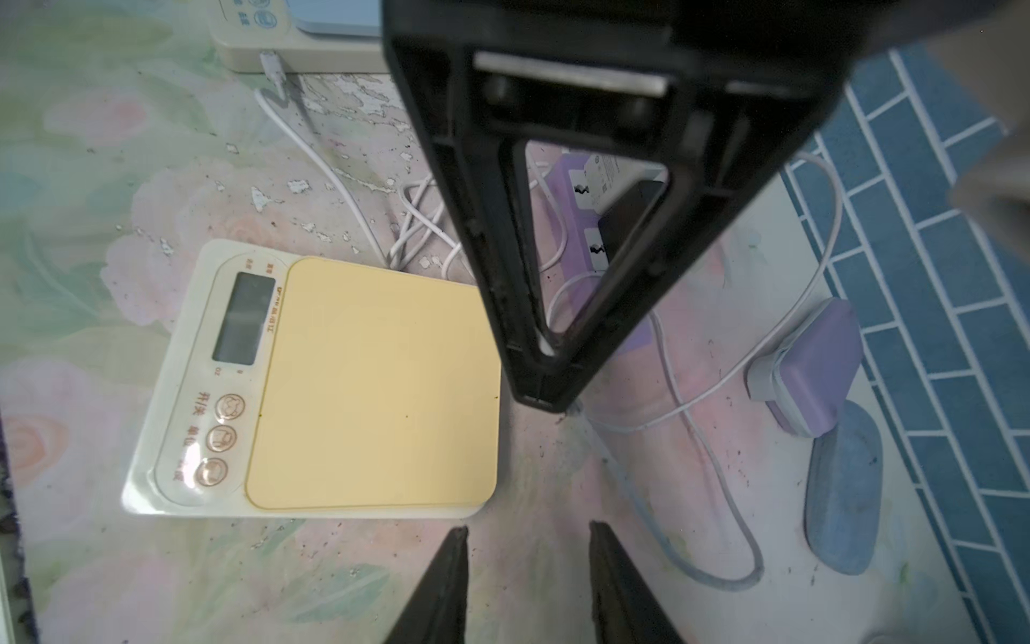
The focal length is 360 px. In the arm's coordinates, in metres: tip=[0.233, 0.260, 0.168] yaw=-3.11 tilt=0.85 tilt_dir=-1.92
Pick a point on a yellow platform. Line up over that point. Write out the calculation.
Yellow platform: at (377, 423)
Going straight down, the gripper lands at: (434, 495)
Offset right in the picture ≈ -0.034 m
Offset up in the picture ≈ 0.035 m
Picture right, in the arm's axes = (cos(yaw), sin(yaw)) = (cos(-3.11), sin(-3.11)) = (-1.000, -0.032)
Picture up, in the arm's axes = (-sin(yaw), cos(yaw)) = (0.032, -1.000)
Move = offset right × picture right + offset up × picture up = -0.034 × (-1.000, -0.032) + 0.035 × (0.032, -1.000) = (0.035, -0.034) m
Target = tip + move = (0.233, 0.260) + (0.035, -0.034) = (0.268, 0.226) m
Distance to move = √(0.035² + (-0.034)²) = 0.049 m
Lined up already (within 0.02 m)? 0.049 ≥ 0.02, so no
